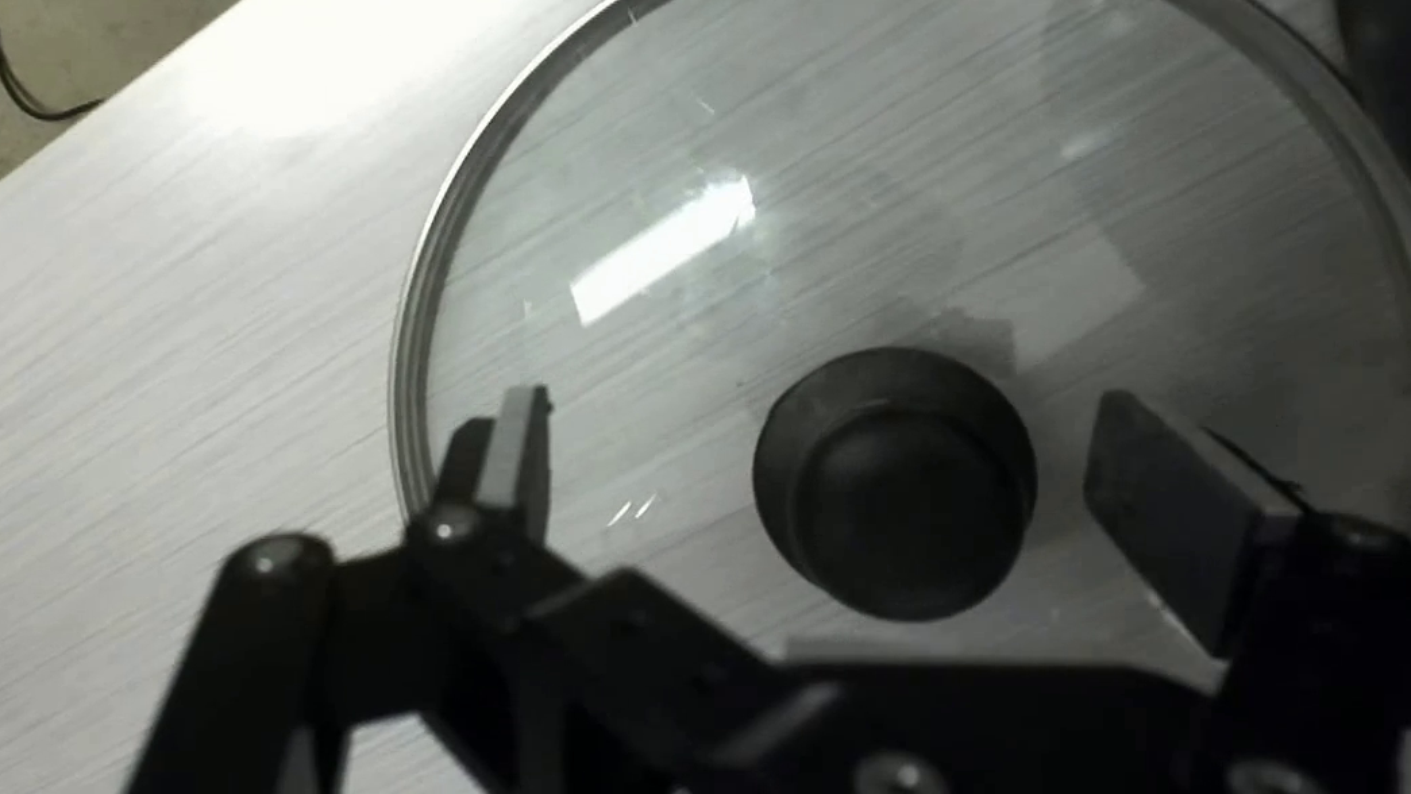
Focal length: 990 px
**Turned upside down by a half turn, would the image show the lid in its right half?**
no

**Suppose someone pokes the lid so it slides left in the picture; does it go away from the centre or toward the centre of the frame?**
toward the centre

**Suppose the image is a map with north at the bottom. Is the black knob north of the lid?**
yes

